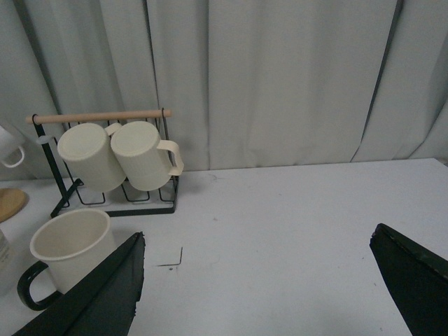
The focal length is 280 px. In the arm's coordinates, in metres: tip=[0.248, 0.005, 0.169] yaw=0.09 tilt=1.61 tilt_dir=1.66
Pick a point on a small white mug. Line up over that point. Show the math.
Small white mug: pixel (85, 150)
Where the gripper would land: below the image
Offset right in the image ≈ -0.216 m
Offset up in the image ≈ 0.292 m
Image right, in the arm's axes = (cos(yaw), sin(yaw)) = (cos(0.09), sin(0.09)) = (0.996, 0.090)
Image up, in the arm's axes = (-sin(yaw), cos(yaw)) = (-0.090, 0.996)
Move = offset right · image right + offset up · image up = -0.216 · (0.996, 0.090) + 0.292 · (-0.090, 0.996) = (-0.241, 0.271) m
Target = tip + move = (0.248, 0.005) + (-0.241, 0.271) = (0.007, 0.276) m
Distance to move = √((-0.241)² + 0.271²) = 0.363 m
Already lined up (within 0.02 m)? 0.363 ≥ 0.02, so no
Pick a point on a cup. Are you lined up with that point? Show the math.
Cup: pixel (72, 243)
Where the gripper would land: below the image
Offset right in the image ≈ -0.228 m
Offset up in the image ≈ 0.215 m
Image right, in the arm's axes = (cos(yaw), sin(yaw)) = (cos(0.09), sin(0.09)) = (0.996, 0.090)
Image up, in the arm's axes = (-sin(yaw), cos(yaw)) = (-0.090, 0.996)
Move = offset right · image right + offset up · image up = -0.228 · (0.996, 0.090) + 0.215 · (-0.090, 0.996) = (-0.246, 0.194) m
Target = tip + move = (0.248, 0.005) + (-0.246, 0.194) = (0.002, 0.199) m
Distance to move = √((-0.246)² + 0.194²) = 0.313 m
Lined up (within 0.02 m)? 0.313 ≥ 0.02, so no
